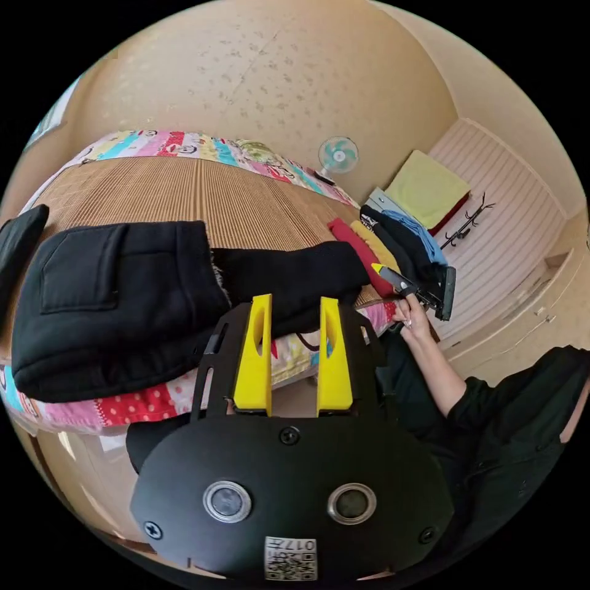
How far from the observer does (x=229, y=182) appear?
575mm

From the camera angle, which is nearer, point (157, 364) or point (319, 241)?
point (157, 364)

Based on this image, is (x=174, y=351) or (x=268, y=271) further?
(x=268, y=271)

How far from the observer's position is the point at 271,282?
1.038 feet

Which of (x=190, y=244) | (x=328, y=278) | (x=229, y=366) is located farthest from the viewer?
(x=328, y=278)

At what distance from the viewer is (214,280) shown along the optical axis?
8.27 inches

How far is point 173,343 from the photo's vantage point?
16.8 centimetres

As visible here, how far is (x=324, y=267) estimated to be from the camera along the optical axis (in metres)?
0.395

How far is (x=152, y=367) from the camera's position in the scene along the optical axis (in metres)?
0.147

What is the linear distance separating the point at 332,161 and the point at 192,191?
1.473 m

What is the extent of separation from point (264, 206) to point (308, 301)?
0.453 m

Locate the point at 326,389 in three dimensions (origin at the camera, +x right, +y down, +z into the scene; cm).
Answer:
(1.2, 3.7, 6.8)

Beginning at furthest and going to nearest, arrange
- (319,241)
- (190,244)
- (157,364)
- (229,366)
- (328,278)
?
(319,241) > (328,278) > (190,244) > (157,364) > (229,366)

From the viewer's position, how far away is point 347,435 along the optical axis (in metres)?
0.046

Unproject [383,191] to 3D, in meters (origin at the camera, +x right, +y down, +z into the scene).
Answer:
(1.173, -1.500, 1.936)

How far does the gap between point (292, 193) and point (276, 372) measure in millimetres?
857

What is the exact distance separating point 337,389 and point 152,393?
0.791ft

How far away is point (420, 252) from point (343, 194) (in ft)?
4.091

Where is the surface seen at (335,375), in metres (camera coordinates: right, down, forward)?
(0.017, 0.033, 0.073)

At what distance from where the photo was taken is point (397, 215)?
59.7cm

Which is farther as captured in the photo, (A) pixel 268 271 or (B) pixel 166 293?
(A) pixel 268 271

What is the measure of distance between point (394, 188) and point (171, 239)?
2544 millimetres

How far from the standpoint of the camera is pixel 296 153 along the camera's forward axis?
133.5cm
